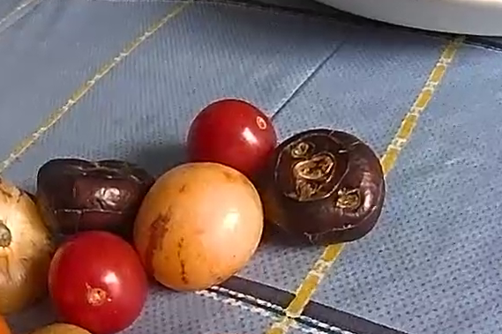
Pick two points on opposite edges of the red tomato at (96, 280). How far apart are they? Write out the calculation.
True size ~ 3.0 cm
Edge pixels: (51, 262), (145, 301)
Apparent size = sqrt((145 - 51)**2 + (301 - 262)**2) = 102 px
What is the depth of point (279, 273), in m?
0.168
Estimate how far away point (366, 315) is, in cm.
15.3
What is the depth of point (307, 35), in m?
0.255
